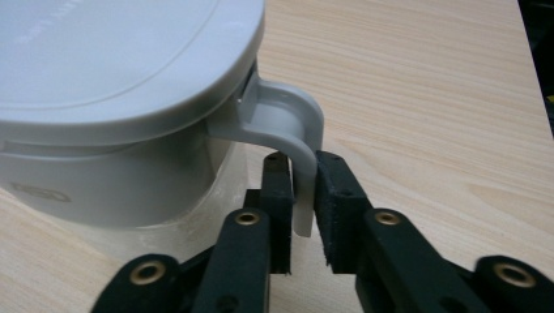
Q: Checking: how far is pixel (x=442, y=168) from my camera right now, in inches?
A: Approx. 7.3 inches
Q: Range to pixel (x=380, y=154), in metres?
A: Approx. 0.191 metres
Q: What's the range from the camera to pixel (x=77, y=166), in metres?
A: Approx. 0.071 metres
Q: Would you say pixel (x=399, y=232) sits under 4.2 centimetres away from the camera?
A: No
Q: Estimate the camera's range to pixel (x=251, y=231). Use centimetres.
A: Approx. 6.5 centimetres
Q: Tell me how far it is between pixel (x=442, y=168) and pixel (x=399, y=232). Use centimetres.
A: Approx. 14.6 centimetres
